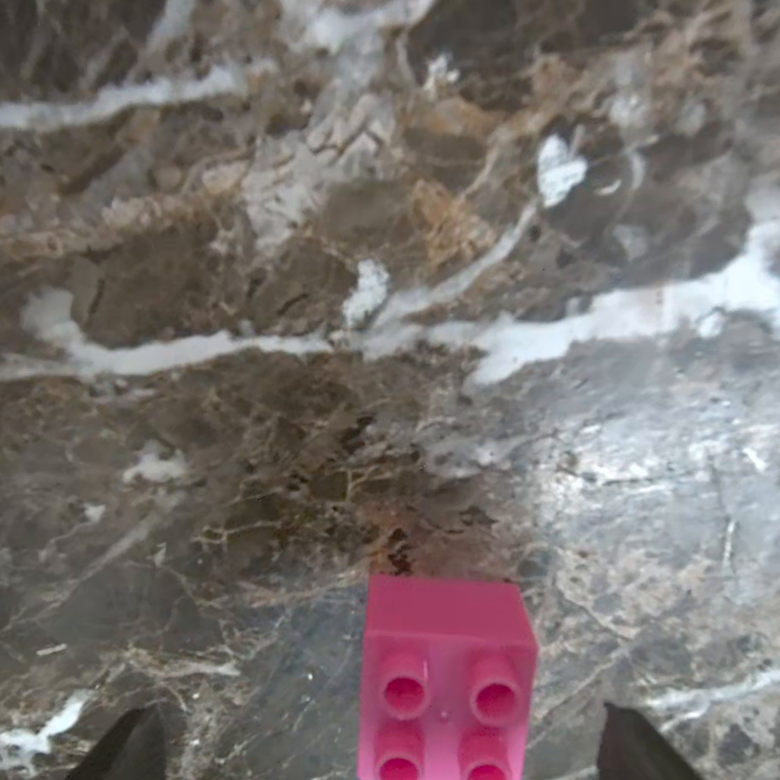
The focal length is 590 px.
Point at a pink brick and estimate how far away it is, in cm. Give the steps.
Location: (448, 632)
Edges: (362, 682), (531, 695)
Size in pixels = √((531 - 362)² + (695 - 682)²) = 169 px
Actual size ≈ 2.9 cm
Depth = focal length × actual size / size in pixels = 590 × 2.9 / 169 = 10.1 cm
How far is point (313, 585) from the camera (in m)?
0.124
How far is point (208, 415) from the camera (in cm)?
11.6
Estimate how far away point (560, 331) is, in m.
0.110
